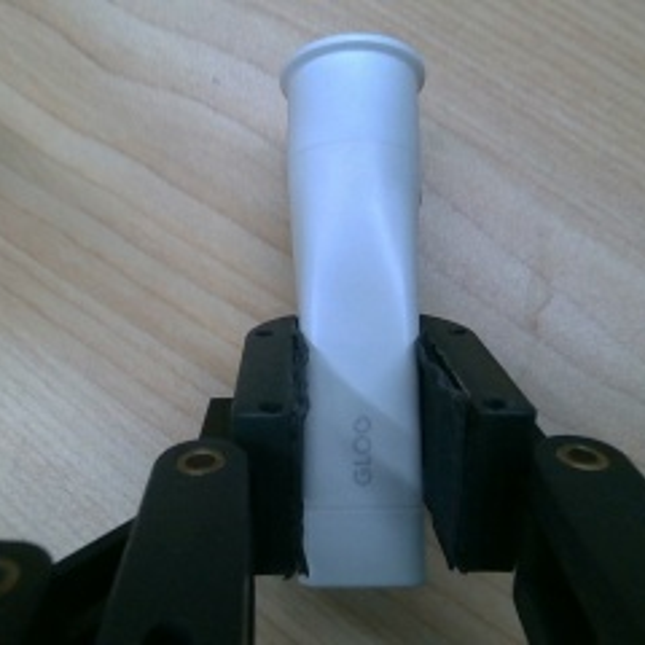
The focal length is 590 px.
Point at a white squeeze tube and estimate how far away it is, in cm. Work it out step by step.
Location: (356, 73)
Edges: (353, 36), (353, 584)
Span in the image = 584 - 36 = 548 px
Actual span ≈ 8.6 cm
Depth = focal length · actual span / span in the image = 590 · 8.6 / 548 = 9.3 cm
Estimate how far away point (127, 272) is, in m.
0.120
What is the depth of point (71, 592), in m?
0.060
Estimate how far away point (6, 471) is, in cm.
11.2
